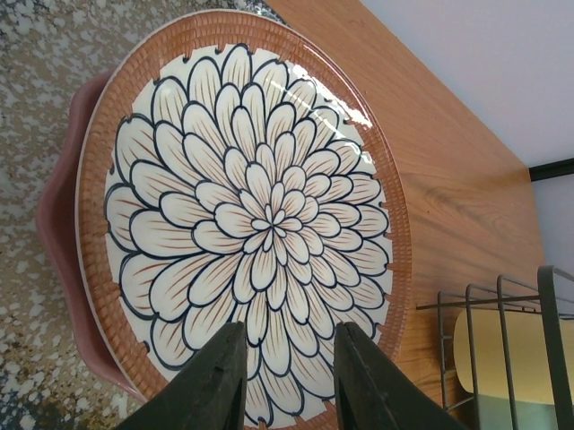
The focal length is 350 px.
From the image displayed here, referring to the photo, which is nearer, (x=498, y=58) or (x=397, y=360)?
(x=397, y=360)

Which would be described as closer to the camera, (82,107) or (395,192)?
(82,107)

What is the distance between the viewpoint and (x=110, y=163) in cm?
12.6

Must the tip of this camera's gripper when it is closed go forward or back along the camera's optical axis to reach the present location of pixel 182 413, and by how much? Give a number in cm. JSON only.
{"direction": "back", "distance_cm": 4.1}

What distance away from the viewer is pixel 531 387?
291 mm

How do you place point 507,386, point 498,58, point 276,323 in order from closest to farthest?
point 276,323, point 507,386, point 498,58

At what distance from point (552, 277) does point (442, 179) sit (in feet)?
0.704

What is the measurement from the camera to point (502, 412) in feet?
1.115

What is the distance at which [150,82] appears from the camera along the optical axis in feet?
0.456

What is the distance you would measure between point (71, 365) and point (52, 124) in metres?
0.098

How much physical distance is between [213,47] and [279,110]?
56mm

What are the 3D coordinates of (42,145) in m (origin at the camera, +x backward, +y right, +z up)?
(-0.141, -0.098, 0.029)

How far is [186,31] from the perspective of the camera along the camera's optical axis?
14.7 cm

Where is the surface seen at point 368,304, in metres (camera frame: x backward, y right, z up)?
(-0.223, 0.053, -0.056)

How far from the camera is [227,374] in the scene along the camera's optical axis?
7.2 cm

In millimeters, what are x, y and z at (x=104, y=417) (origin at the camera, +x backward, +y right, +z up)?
(-137, -71, -79)

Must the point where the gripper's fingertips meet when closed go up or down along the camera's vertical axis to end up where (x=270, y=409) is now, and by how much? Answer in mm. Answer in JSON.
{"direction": "down", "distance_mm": 55}

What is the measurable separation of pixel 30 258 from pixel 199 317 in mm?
69

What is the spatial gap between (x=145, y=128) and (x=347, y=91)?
0.133m

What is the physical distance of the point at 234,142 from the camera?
185 mm

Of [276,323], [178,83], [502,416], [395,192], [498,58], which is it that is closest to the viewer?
[178,83]

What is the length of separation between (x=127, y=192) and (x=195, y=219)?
3.6 cm

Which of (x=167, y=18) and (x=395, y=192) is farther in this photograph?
(x=395, y=192)

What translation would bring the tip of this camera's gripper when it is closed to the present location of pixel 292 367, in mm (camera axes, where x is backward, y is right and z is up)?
(-85, 3, -43)

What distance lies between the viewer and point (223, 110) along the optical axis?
180 mm

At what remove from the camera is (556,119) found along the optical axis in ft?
2.087

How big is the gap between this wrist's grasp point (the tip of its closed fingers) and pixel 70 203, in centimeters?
9.1
